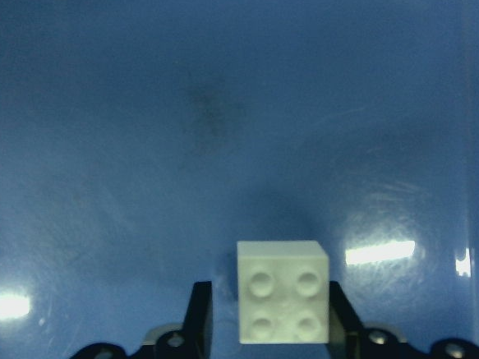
Robot, how far are your fingertips from the block seen at 283,274, in cm?
Answer: 3.1
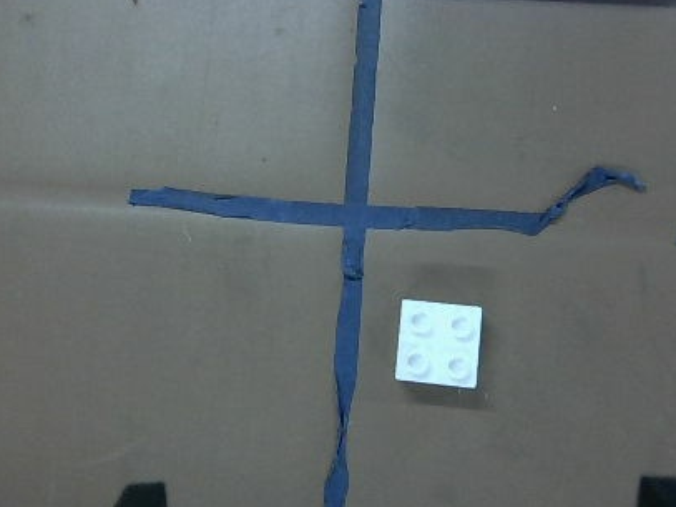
Robot, how far are your fingertips from the block seen at 439,341, in cm?
Answer: 14.6
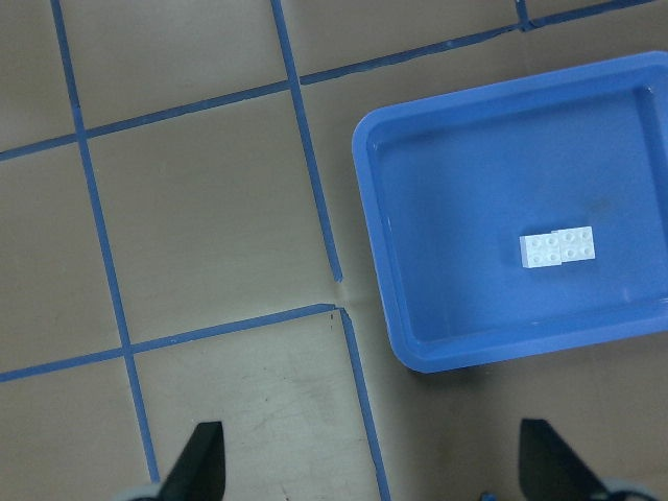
Robot, how far are your fingertips from the block seen at 539,249, in cm?
Answer: 37.2
